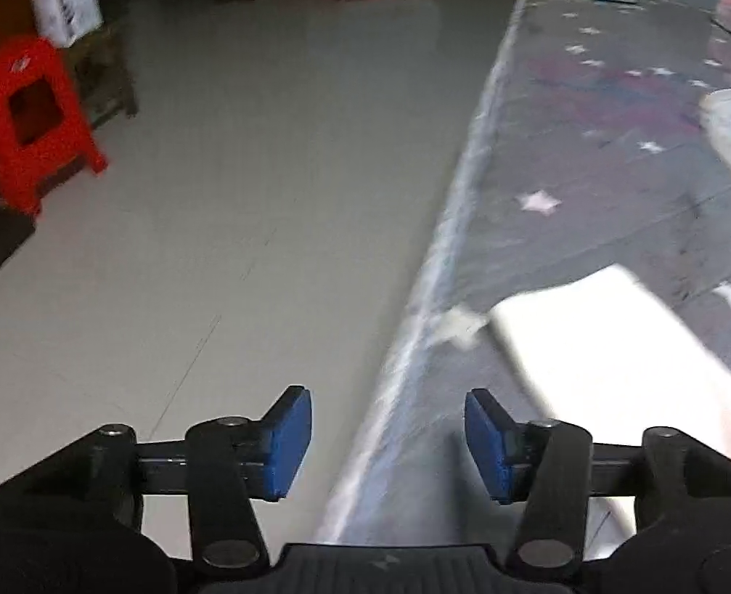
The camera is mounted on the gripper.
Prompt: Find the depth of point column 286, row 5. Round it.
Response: about 299 cm

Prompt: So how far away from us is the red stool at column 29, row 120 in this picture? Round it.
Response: about 140 cm

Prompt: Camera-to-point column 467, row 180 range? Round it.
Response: about 32 cm

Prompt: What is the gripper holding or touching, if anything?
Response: The gripper isn't holding anything between its jaws.

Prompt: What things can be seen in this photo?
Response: A red plastic stool, a pale floor, a grey star-patterned surface, a folded white cloth, part of a white round object, and the gripper's two jaws are in view.

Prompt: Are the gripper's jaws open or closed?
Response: They are open.

